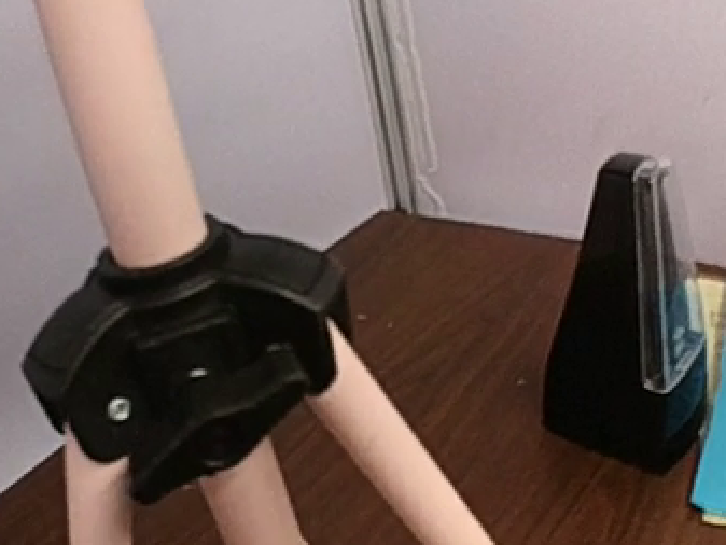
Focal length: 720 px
From where this photo was taken, how far away is the black metronome near (x=630, y=322)? Round it.
Answer:
Approximately 43 centimetres.
How far is the black metronome near (x=630, y=322) located from the spot at pixel (x=14, y=173)? Round it.
Answer:
Approximately 47 centimetres.
Tell me if the spot at pixel (x=406, y=229) is beyond 53 centimetres from the camera. (yes/no)
Answer:
Yes.
Can you tell how far the spot at pixel (x=363, y=78) is from the camera? Round it.
Answer:
Approximately 86 centimetres.
For this photo, is the spot at pixel (x=115, y=126) or the spot at pixel (x=31, y=423) closer to the camera?
Answer:
The spot at pixel (x=115, y=126).
Is the spot at pixel (x=306, y=421) more in the foreground than the spot at pixel (x=711, y=158)? (yes/no)
Answer:
Yes.
Find the depth of the spot at pixel (x=14, y=173). Round it.
Answer:
Approximately 54 centimetres.
